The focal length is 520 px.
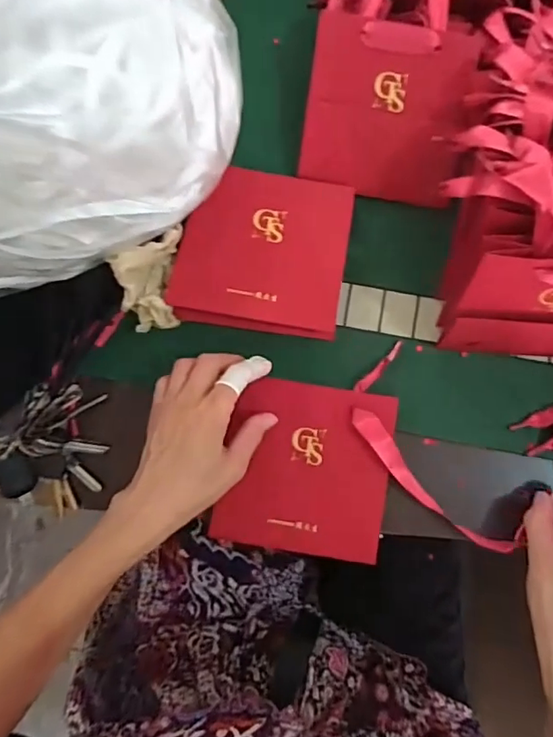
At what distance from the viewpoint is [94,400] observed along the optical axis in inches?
18.54

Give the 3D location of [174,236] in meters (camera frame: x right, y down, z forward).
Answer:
(-0.081, -0.108, 0.423)

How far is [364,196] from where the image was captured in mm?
472

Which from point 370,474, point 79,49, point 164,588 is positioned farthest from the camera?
point 164,588

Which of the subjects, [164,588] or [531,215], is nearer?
[531,215]

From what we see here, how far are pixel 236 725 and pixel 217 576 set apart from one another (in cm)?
18.3

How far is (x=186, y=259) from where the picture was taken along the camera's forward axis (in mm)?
436

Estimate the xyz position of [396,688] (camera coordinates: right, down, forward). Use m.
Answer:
(0.114, 0.296, 0.487)

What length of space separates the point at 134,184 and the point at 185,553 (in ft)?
1.172

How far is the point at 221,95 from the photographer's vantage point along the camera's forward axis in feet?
1.183

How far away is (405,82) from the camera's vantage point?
432 millimetres

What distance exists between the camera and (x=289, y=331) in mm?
452

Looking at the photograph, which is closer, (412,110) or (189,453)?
(189,453)

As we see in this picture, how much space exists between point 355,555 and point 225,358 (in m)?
0.195

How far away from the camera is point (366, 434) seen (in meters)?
0.431

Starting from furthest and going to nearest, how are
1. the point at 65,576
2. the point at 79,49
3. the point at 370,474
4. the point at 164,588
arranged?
the point at 164,588 → the point at 370,474 → the point at 65,576 → the point at 79,49

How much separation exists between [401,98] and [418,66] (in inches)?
1.12

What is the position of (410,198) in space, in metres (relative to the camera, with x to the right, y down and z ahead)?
(0.124, -0.157, 0.460)

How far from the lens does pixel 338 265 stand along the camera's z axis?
449 mm

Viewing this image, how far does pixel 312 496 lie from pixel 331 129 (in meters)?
0.321

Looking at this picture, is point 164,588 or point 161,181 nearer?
point 161,181

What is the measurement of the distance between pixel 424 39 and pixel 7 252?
1.204 feet

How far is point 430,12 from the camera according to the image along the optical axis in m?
0.417
